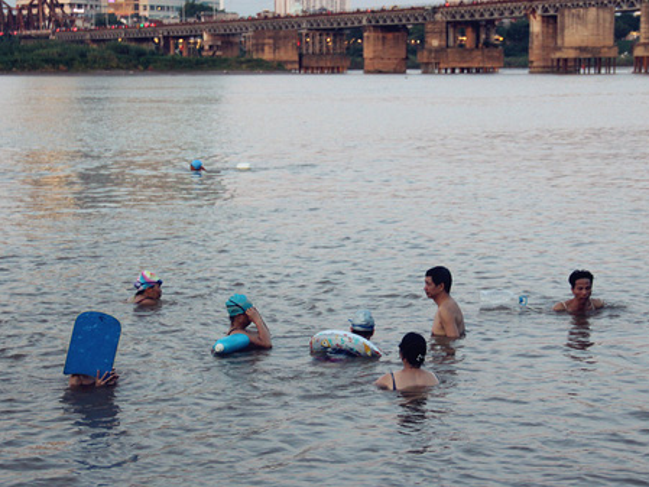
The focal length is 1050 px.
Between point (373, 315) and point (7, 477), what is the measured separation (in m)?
7.51

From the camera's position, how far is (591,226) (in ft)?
83.8

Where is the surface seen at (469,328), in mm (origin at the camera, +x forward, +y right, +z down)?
(16014, 2206, 1301)

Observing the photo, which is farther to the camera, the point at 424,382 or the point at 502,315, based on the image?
the point at 502,315

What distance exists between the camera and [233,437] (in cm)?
1145

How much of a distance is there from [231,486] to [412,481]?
1746mm

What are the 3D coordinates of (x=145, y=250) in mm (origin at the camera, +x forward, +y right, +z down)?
(22875, -3874, 158)

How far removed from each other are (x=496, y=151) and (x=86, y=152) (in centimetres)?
1834

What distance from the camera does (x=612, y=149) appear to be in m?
46.4

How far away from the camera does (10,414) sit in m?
12.3

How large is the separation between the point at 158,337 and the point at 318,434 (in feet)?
16.1

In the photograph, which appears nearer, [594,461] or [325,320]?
[594,461]

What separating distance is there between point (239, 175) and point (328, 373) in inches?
975

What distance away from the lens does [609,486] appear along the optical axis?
9945 millimetres

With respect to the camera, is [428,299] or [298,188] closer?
[428,299]

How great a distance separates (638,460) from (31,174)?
31720mm

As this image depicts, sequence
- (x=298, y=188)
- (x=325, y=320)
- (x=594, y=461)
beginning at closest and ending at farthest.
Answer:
(x=594, y=461), (x=325, y=320), (x=298, y=188)

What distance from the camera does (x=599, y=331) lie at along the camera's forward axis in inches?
618

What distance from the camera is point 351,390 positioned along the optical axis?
42.5ft

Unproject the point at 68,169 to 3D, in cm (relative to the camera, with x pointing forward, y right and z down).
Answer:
(4022, -969, -279)

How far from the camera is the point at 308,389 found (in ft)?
42.8

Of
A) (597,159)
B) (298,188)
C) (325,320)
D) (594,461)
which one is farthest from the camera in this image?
(597,159)

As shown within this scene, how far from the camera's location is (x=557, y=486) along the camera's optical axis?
32.7ft
